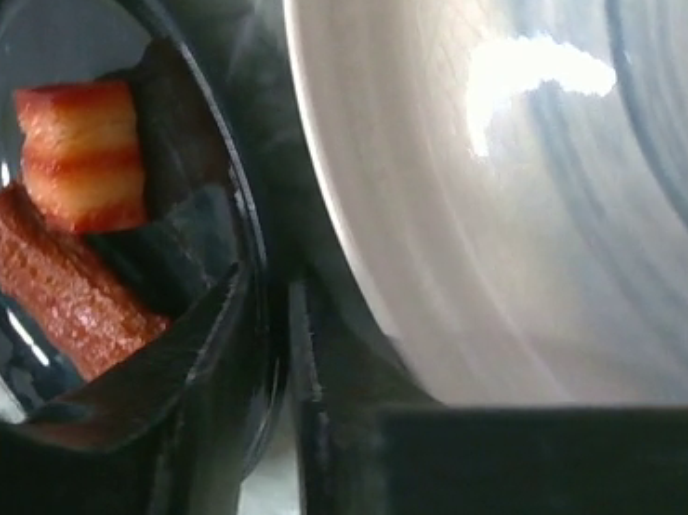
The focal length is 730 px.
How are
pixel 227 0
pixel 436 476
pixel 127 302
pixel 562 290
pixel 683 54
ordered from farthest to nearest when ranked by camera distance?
pixel 127 302 > pixel 227 0 > pixel 562 290 > pixel 683 54 > pixel 436 476

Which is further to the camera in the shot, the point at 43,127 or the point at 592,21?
the point at 43,127

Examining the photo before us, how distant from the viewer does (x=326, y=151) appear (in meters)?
0.10

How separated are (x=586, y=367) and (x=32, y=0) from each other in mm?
140

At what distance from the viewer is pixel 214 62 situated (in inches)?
5.68

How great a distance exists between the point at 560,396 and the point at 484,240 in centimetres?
2.5

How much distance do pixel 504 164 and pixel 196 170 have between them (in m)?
0.07

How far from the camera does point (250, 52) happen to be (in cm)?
13.9

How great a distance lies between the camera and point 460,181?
0.354 ft

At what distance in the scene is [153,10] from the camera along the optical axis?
13.2 centimetres

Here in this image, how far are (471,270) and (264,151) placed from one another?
0.05m

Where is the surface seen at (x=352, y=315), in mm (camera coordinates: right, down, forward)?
(1, 11, 142)

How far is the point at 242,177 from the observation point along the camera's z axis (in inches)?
5.00

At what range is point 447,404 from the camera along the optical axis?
4.20 inches

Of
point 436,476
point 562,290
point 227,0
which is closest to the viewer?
point 436,476

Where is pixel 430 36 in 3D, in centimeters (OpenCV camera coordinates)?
(1.2, -3.1, 10.2)

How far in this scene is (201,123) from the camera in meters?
0.14

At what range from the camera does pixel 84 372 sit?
177 millimetres

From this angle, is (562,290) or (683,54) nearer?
(683,54)

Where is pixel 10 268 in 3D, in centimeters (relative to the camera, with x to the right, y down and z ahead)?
(-8.0, 0.3, 17.2)

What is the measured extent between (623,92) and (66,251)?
4.97 inches
